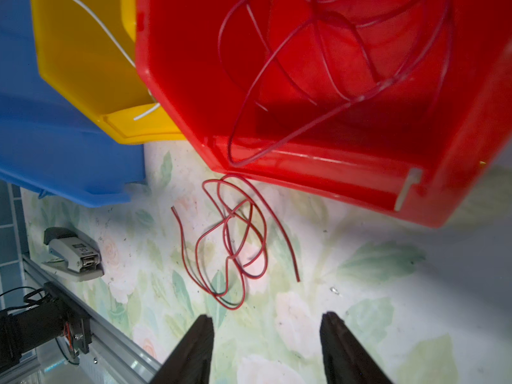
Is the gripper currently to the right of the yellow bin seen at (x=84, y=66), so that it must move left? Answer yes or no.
yes
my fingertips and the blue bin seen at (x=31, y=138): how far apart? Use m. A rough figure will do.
approx 0.19 m
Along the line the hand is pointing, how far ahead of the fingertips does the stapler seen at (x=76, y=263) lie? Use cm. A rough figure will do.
That'd be 17 cm.
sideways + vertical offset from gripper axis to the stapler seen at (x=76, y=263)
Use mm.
In the gripper's frame, pointing the fingers straight at the stapler seen at (x=76, y=263) calls for a shift of 262 mm to the left and 122 mm down.
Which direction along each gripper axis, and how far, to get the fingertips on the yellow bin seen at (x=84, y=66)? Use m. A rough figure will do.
The gripper should go 0.13 m to the left, 0.10 m up and 0.12 m forward.
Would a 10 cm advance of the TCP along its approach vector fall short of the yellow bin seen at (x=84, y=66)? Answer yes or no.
yes
